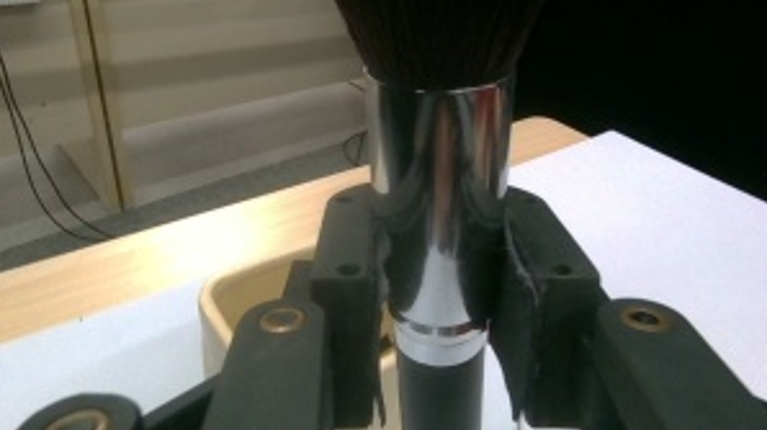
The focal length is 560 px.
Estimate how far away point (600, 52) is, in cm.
122.4
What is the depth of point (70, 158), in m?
1.409
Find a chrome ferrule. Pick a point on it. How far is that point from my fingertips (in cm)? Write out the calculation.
Where the fingertips would meet: pixel (426, 232), depth ≈ 11.4 cm
Chrome ferrule: pixel (441, 130), depth ≈ 7.4 cm
Ahead = object depth - fingertip depth = 7.4 - 11.4 = -4.0 cm
Right of the fingertips ≈ -0.1 cm
Down from the fingertips ≈ -1.6 cm
Distance = sqrt(ahead^2 + right^2 + down^2) = sqrt((-4.0)^2 + (-0.1)^2 + (-1.6)^2) = 4.3 cm
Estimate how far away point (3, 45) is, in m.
1.163
